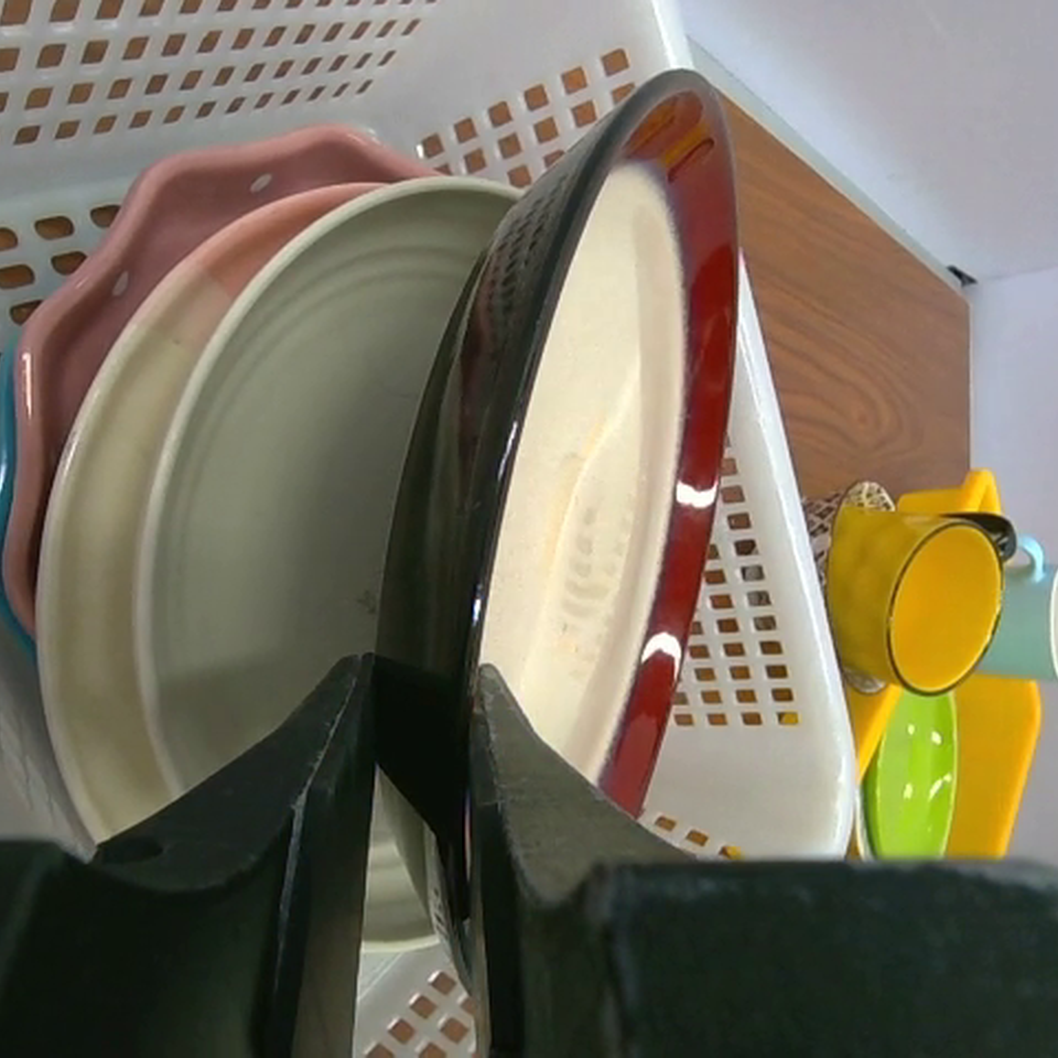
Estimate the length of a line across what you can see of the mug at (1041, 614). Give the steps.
Real size: about 8.0 cm
Endpoints: (1025, 678), (1054, 565)
Size in pixels = sqrt((1054 - 1025)^2 + (678 - 565)^2) = 117 px
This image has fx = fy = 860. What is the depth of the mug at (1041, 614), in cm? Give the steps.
Distance = focal length * real size / size in pixels = 860 * 8.0 / 117 = 58.8 cm
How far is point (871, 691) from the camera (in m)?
0.46
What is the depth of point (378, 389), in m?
0.21
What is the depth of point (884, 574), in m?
0.40
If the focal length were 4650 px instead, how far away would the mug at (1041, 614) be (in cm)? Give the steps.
Distance = focal length * real size / size in pixels = 4650 * 8.0 / 117 = 317.9 cm
